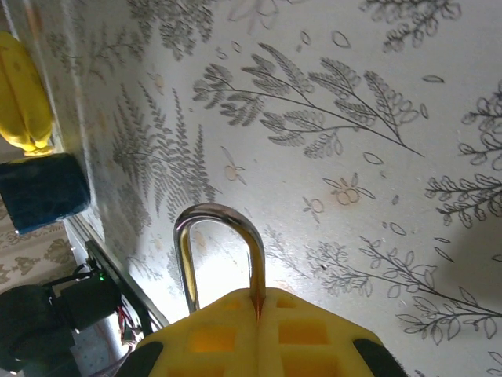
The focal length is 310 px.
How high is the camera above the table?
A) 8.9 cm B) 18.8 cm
A
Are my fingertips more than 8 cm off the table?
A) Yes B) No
B
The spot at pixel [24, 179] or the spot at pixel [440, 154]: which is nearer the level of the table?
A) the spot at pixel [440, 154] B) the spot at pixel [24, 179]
A
